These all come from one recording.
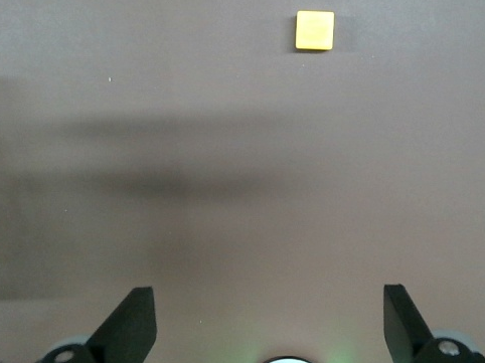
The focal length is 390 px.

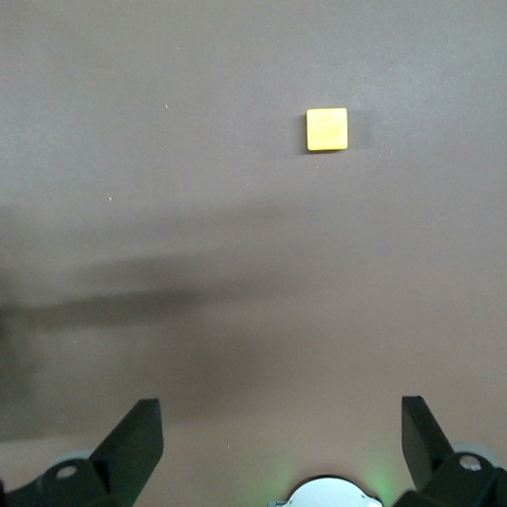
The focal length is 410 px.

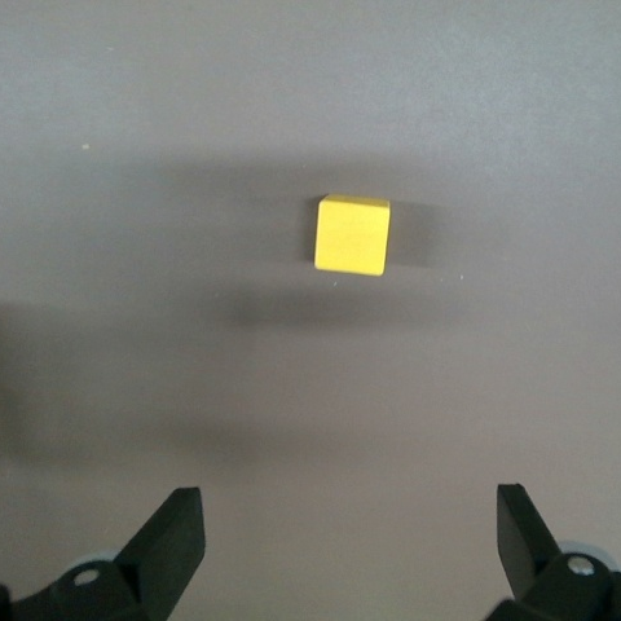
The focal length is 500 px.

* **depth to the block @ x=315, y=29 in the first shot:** 53.8 cm
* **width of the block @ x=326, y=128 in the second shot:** 5.4 cm
